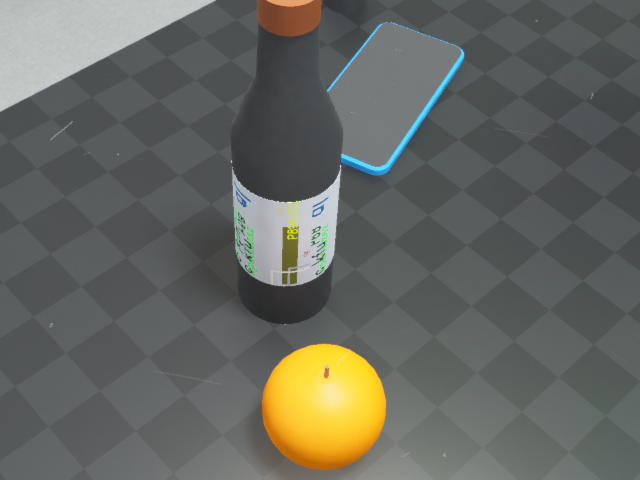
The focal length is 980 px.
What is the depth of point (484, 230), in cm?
66.2
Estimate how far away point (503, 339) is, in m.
0.607
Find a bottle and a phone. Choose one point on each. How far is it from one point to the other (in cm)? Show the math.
Bottle: pixel (286, 169), depth: about 50.0 cm
Phone: pixel (389, 93), depth: about 73.2 cm
Difference across the image: about 10.1 cm
Depth difference = 73.2 - 50.0 = 23.2 cm
Straight-line distance = sqrt(difference across the image^2 + depth difference^2) = sqrt(10.1^2 + 23.2^2) = 25.3 cm
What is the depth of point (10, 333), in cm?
59.6
